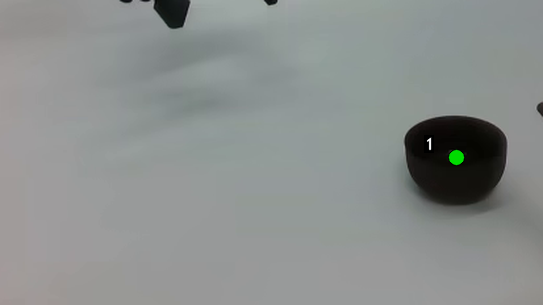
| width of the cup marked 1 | 4.8 cm |
